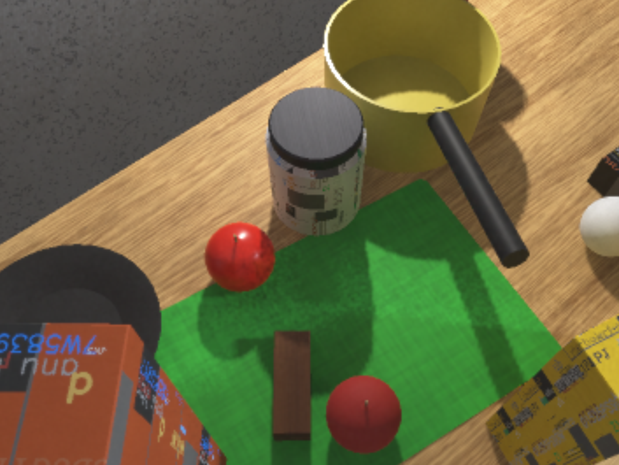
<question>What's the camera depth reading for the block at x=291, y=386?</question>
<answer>50.0 cm</answer>
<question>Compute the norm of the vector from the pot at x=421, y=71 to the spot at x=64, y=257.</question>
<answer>42.7 cm</answer>
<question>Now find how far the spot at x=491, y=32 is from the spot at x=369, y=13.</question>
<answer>13.0 cm</answer>
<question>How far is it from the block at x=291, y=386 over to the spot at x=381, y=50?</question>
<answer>40.4 cm</answer>
